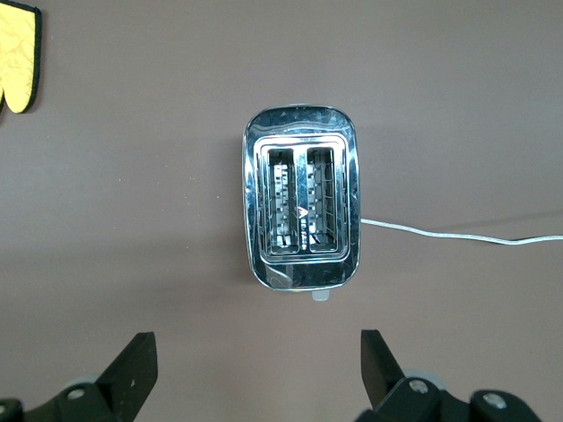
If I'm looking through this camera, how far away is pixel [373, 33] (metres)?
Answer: 0.620 metres.
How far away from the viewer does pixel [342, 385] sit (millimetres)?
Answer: 671 millimetres from the camera.
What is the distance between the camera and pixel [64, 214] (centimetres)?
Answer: That's 63.2 centimetres.
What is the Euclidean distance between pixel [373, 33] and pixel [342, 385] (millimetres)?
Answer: 664 millimetres
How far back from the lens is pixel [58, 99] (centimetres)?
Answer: Pixel [58, 99] sits about 61.8 centimetres away.
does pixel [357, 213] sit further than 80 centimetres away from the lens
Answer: No
